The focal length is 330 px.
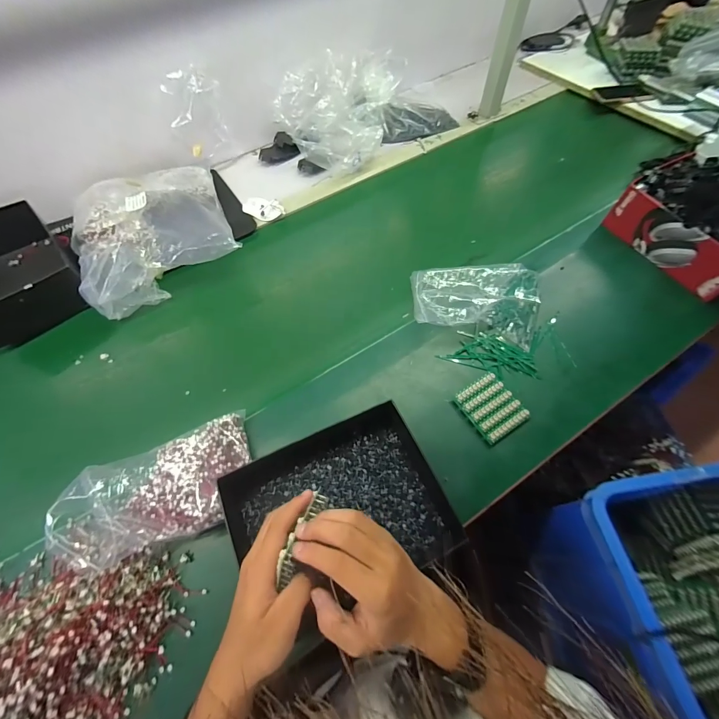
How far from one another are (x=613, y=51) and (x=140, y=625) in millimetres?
1622

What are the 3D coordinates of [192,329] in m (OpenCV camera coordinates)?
(-0.318, -0.057, 0.631)

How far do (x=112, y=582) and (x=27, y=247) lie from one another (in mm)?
717

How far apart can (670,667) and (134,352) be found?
906 millimetres

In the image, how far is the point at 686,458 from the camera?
82.0cm

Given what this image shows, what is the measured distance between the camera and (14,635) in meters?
0.337

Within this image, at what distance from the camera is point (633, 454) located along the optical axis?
81.1 cm

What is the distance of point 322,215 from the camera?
740 mm

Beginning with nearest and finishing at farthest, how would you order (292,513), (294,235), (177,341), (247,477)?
1. (292,513)
2. (247,477)
3. (177,341)
4. (294,235)

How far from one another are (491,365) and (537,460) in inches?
6.24

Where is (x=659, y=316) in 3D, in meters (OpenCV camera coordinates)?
(0.558, -0.079, 0.615)

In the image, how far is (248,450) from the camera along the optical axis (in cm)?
47.6

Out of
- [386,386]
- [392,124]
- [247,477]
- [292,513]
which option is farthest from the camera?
[392,124]

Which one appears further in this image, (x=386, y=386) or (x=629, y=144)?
(x=629, y=144)

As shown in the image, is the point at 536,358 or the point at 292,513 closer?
the point at 292,513

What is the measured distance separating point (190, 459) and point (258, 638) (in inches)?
9.52

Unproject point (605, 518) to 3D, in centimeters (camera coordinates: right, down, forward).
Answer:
(35.5, 23.0, 47.7)

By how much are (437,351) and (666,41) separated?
1.143 metres

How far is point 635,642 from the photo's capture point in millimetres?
445

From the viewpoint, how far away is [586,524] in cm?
51.7

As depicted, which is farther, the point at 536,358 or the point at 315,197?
the point at 315,197

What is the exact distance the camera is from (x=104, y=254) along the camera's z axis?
57.5cm

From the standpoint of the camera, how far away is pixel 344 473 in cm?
43.3
